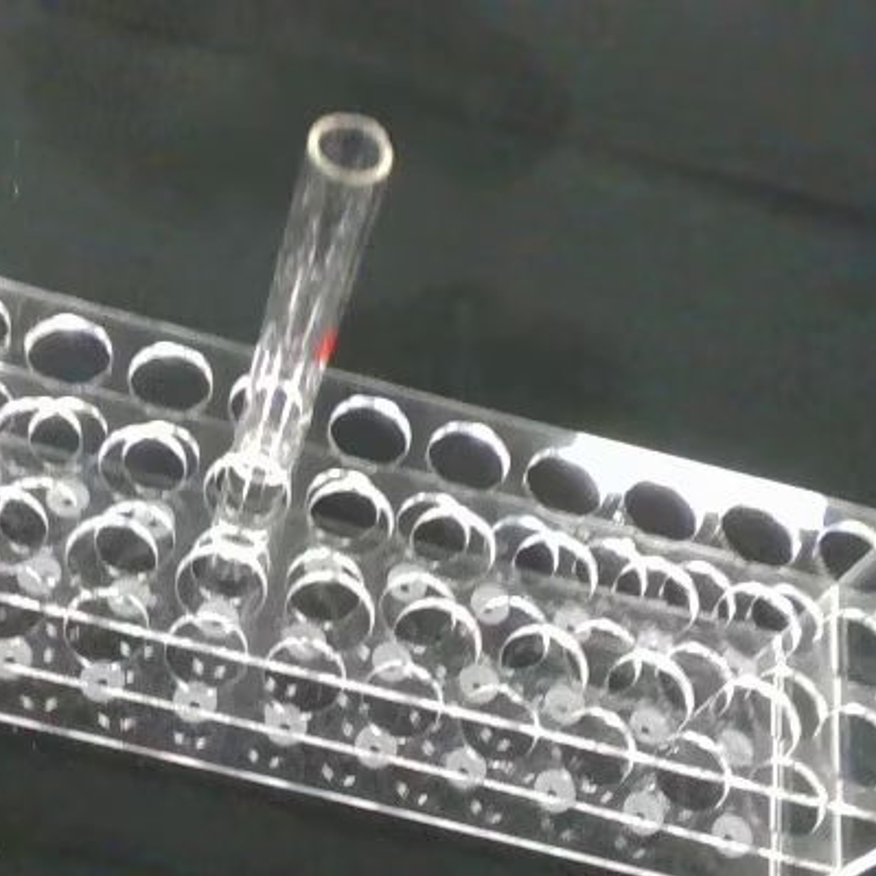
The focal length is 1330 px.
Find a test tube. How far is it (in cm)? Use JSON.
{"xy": [347, 165], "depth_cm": 24.9}
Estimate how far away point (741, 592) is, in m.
0.337
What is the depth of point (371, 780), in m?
0.338
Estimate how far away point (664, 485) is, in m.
0.321
